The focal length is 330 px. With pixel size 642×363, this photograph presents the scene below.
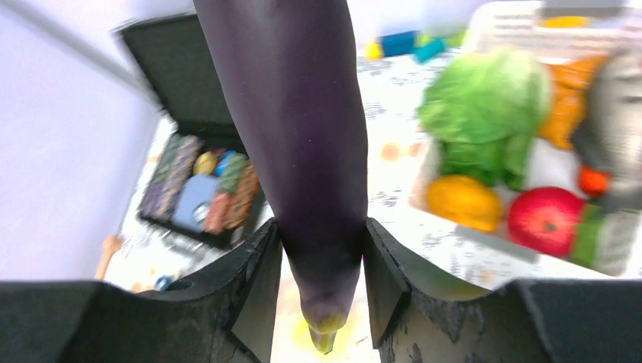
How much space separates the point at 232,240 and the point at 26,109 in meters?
0.519

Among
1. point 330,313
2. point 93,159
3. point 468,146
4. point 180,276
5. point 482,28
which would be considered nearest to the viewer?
point 330,313

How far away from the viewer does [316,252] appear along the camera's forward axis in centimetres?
12.6

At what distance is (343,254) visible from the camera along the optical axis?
0.130m

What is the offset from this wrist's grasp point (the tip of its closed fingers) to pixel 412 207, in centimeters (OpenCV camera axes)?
(10.4, 0.8, 23.0)

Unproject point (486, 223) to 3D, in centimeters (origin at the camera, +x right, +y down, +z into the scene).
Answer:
(17.8, 4.2, 35.6)

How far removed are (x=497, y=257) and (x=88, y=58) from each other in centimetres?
90.5

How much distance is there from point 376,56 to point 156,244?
0.564 meters

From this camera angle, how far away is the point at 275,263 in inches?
4.84

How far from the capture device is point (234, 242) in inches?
21.33

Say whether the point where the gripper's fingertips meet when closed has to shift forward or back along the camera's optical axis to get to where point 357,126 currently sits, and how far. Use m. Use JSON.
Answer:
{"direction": "back", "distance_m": 0.042}

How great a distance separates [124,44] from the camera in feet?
1.943

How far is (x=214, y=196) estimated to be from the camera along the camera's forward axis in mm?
572

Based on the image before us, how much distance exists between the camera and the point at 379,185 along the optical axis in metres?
0.487

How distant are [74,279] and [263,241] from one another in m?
0.853

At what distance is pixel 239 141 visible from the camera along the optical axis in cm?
60.1

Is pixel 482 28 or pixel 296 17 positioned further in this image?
pixel 482 28

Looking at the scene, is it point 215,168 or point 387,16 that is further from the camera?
point 215,168

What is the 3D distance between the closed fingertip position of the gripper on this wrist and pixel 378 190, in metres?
0.346

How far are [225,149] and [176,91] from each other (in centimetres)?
15.3

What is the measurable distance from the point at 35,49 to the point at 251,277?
0.860 m

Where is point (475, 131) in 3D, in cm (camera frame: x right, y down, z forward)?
(16.2, -5.8, 35.0)

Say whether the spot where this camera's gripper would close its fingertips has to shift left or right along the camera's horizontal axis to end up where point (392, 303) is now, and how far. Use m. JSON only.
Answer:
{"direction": "right", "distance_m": 0.018}

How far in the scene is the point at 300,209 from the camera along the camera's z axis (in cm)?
11.4

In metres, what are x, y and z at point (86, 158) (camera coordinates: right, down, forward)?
(-0.549, -0.062, 0.749)

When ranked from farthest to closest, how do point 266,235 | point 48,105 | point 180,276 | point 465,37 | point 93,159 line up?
point 93,159 → point 48,105 → point 180,276 → point 465,37 → point 266,235

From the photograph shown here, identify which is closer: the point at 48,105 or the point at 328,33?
the point at 328,33
